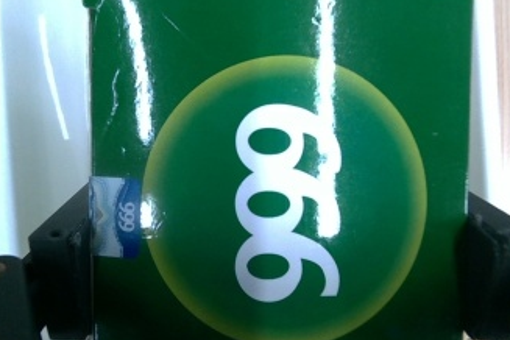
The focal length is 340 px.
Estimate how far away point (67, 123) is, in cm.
22.8
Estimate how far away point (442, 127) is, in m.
0.071
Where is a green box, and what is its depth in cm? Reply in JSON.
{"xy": [281, 92], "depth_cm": 6.9}
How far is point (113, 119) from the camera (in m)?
0.069
